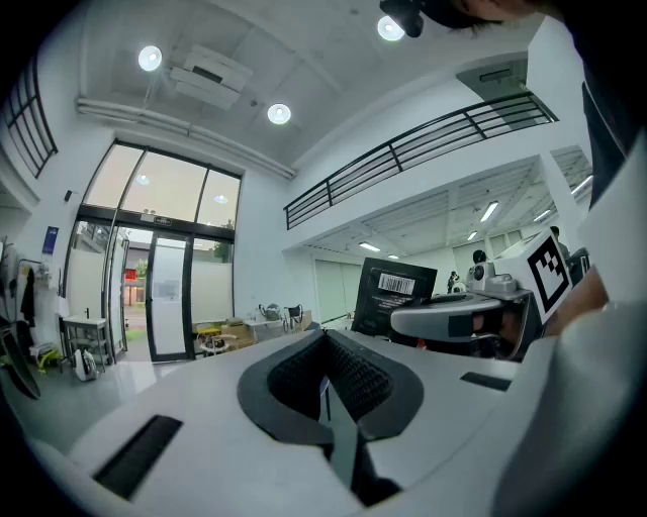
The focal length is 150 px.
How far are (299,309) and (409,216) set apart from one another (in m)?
3.715

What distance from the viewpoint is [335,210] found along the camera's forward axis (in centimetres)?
354.5

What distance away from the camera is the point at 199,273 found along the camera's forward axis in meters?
3.066

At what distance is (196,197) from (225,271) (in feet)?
7.295

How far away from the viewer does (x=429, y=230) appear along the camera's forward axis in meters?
4.622

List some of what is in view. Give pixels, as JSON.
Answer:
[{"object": "packet", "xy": [392, 296]}]

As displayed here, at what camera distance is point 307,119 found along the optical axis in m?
3.857

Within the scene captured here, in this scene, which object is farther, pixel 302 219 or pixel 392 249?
pixel 392 249

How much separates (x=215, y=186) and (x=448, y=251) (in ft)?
34.084

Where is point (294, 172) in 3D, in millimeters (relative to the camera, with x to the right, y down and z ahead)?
(-1127, -3163, 5117)

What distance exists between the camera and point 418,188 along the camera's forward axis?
238.1cm

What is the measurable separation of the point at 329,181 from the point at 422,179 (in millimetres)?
2450

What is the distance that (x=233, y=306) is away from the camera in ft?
11.487

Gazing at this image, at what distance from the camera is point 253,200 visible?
14.179ft

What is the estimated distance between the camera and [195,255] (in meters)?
3.067

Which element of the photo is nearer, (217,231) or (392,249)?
(217,231)

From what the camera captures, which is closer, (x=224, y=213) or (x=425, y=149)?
(x=425, y=149)

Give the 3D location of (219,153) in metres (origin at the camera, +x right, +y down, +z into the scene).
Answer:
(-3.180, -3.145, 3.526)
